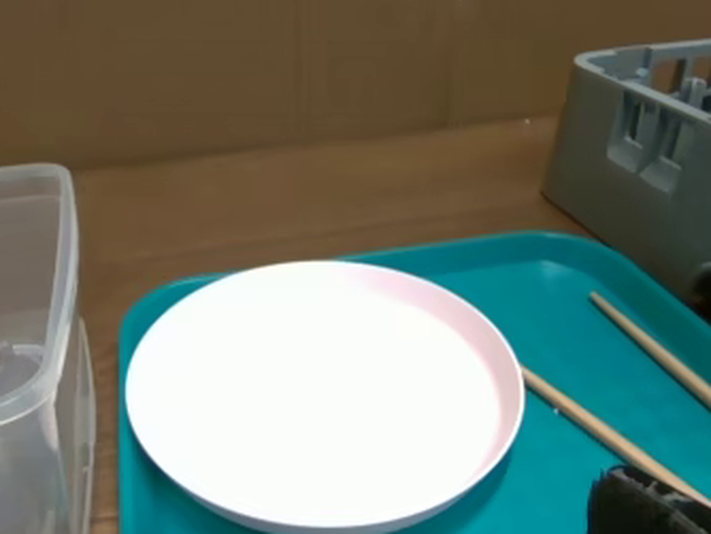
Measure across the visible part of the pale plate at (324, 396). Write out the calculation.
Actual size ≈ 17.9 cm
Edge pixels: (126, 399), (522, 399)
Size in the image = 522 - 126 = 396 px
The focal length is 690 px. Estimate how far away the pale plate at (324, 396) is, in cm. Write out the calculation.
Depth = focal length · actual size / size in the image = 690 · 17.9 / 396 = 31.2 cm
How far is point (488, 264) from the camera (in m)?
0.44
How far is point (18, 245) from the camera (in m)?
0.36
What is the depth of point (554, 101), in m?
0.66
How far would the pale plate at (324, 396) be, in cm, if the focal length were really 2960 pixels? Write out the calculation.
Depth = focal length · actual size / size in the image = 2960 · 17.9 / 396 = 133.8 cm
